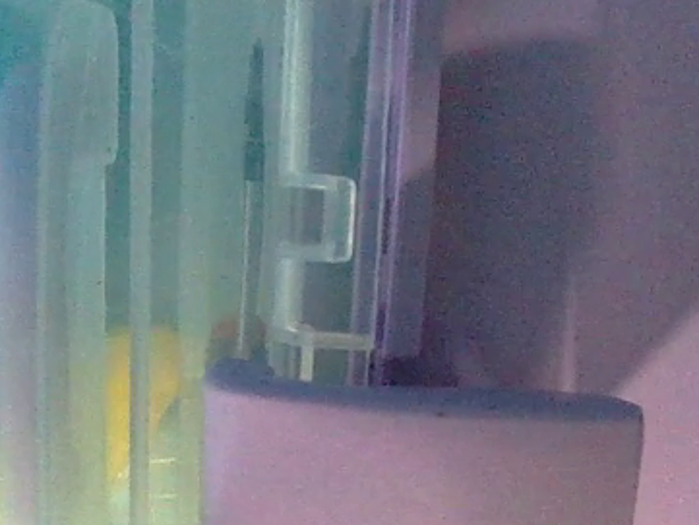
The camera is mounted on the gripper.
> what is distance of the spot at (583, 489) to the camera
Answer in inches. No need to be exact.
approx. 3in
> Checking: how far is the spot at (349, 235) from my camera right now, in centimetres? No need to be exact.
approx. 9cm
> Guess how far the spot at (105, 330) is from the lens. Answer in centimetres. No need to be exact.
approx. 10cm
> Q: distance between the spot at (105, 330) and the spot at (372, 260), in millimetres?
approx. 39mm
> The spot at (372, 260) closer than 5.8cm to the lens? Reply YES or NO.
NO
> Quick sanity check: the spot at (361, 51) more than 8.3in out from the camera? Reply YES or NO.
NO
